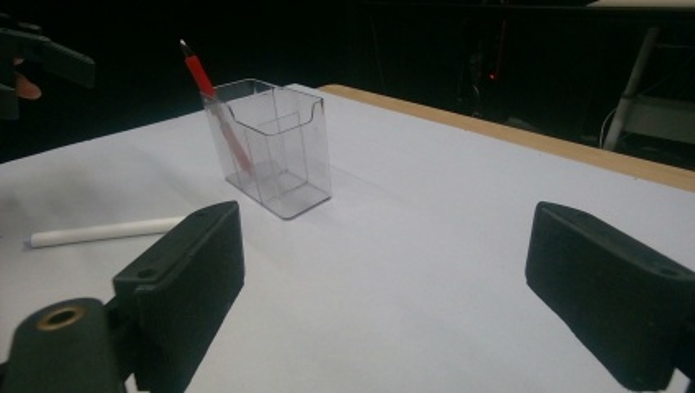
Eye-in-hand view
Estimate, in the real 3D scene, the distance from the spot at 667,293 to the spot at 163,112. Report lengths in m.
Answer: 1.260 m
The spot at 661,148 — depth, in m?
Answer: 1.690 m
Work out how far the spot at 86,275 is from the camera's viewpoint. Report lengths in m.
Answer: 0.282 m
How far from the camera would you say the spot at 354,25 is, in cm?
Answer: 153.5 cm
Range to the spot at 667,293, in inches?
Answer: 2.4 in
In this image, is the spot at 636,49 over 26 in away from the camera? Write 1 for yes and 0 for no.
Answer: 1
